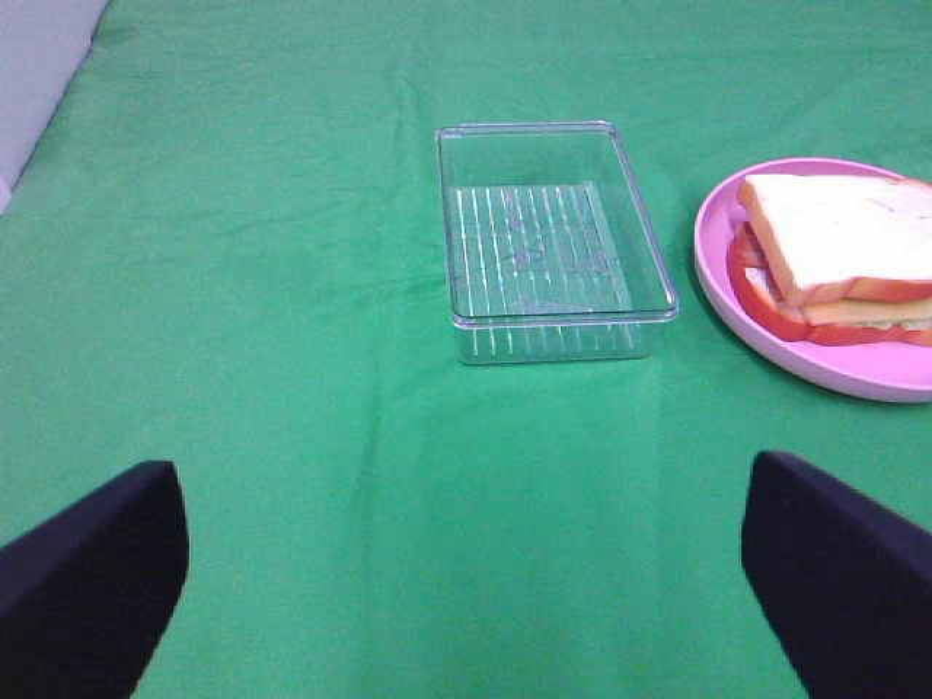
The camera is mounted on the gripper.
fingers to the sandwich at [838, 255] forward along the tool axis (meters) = 0.324
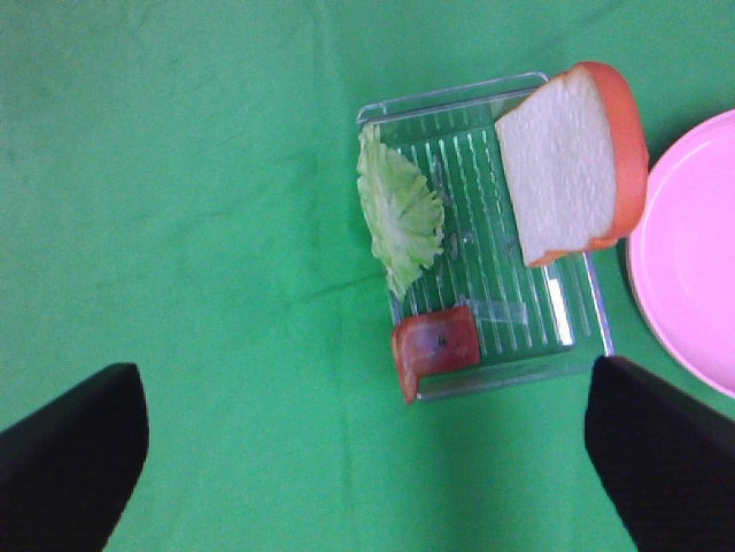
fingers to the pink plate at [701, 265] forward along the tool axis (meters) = 0.271
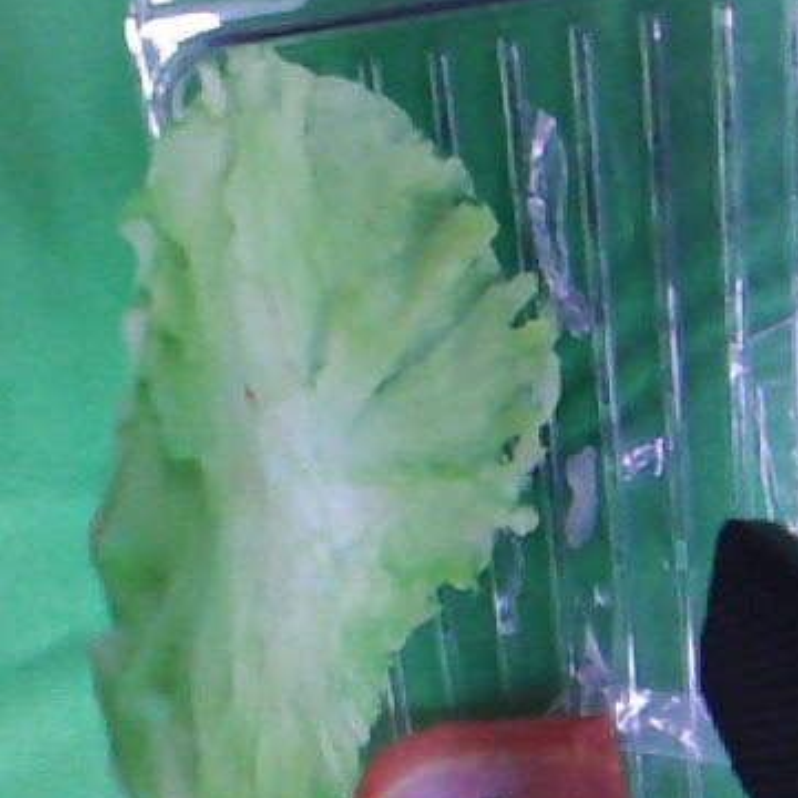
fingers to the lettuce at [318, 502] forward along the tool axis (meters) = 0.048
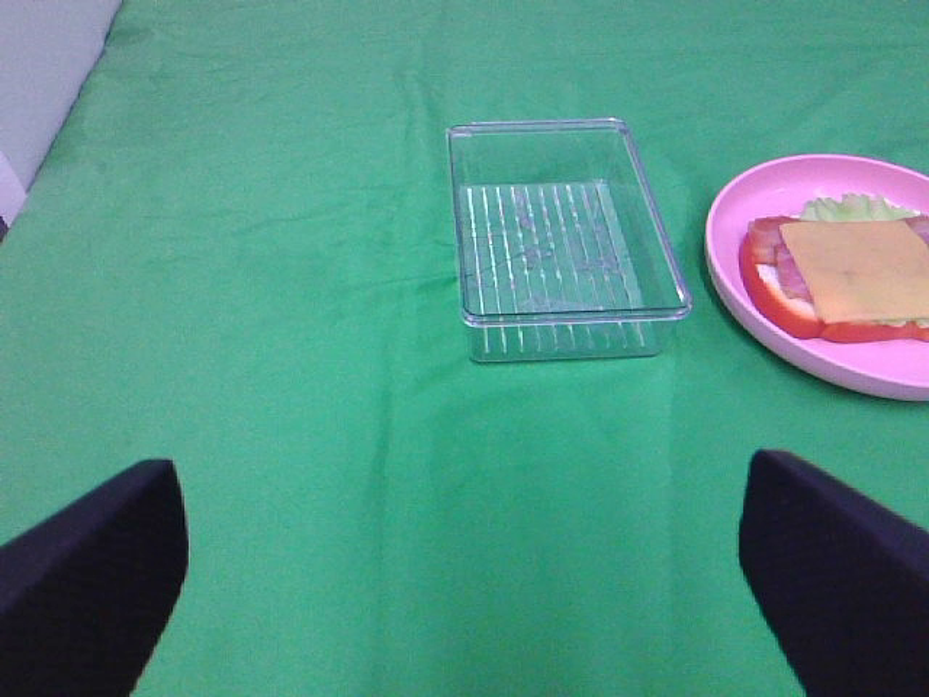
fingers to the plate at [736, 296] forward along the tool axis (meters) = 0.317
